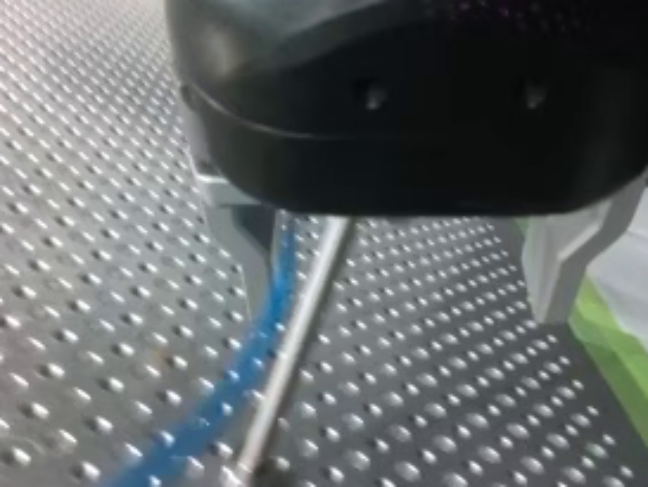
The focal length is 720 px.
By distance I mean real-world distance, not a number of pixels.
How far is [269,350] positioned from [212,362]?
0.029 metres

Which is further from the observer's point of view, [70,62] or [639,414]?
[70,62]

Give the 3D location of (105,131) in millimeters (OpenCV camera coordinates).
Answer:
(-128, -65, 433)

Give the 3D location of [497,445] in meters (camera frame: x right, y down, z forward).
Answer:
(0.073, 0.085, 0.297)

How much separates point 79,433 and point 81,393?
0.019 metres

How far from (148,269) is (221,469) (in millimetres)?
118

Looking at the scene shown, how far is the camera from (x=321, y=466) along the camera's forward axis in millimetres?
252

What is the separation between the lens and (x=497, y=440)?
0.995ft

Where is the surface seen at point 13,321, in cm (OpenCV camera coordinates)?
(-11.2, 2.9, 26.6)

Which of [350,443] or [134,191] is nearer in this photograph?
[350,443]

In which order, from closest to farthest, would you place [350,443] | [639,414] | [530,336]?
[350,443], [639,414], [530,336]

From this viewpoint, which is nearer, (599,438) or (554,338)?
(599,438)

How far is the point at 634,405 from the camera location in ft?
1.205

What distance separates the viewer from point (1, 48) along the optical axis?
488mm

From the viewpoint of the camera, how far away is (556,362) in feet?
1.244

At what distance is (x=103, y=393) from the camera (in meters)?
0.248

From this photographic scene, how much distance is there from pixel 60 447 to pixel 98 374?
0.036m

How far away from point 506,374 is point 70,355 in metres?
0.203

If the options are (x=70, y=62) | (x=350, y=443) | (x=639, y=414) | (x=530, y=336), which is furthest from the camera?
(x=70, y=62)

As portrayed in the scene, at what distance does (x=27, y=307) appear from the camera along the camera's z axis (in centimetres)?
27.4

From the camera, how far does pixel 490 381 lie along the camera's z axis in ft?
1.112

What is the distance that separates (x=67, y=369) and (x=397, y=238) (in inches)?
9.55

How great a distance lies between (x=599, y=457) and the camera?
0.316 meters
